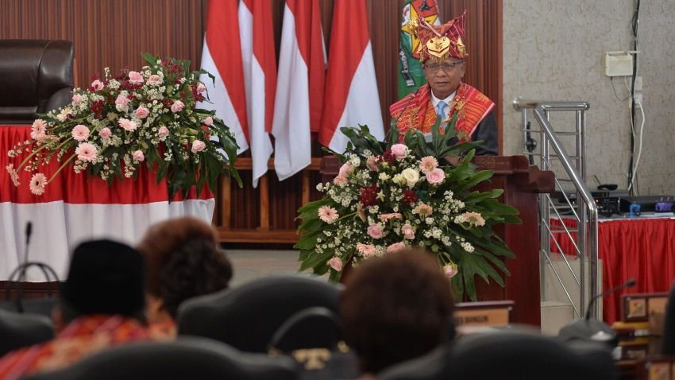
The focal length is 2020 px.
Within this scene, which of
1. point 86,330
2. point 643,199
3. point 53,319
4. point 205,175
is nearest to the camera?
point 86,330

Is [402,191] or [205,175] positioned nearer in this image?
[402,191]

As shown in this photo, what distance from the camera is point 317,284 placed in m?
4.68

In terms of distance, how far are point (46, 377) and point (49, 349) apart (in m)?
0.64

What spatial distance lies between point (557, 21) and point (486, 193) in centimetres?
836

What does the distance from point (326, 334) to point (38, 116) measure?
20.4 feet

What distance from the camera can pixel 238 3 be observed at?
1678 cm

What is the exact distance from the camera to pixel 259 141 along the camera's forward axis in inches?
637

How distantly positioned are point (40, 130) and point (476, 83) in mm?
7184

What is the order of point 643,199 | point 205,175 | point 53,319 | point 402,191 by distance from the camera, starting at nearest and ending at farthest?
point 53,319 < point 402,191 < point 205,175 < point 643,199

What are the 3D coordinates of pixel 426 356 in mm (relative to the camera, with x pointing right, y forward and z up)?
(151, 3437, -283)

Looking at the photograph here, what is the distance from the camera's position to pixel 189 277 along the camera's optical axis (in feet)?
15.7

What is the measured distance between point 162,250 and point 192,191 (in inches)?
231

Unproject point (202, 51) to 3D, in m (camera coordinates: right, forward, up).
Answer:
(-1.13, 16.78, 1.15)

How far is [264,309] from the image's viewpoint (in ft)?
14.9

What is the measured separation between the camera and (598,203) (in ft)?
48.7

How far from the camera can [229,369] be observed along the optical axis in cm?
324

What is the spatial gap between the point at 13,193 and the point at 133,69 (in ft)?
21.6

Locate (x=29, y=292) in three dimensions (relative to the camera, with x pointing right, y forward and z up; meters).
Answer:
(-1.57, 10.27, -0.52)

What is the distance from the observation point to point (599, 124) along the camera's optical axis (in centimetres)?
1722

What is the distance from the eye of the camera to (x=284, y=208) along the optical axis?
1708cm

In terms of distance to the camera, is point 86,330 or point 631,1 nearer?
point 86,330

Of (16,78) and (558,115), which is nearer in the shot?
(16,78)
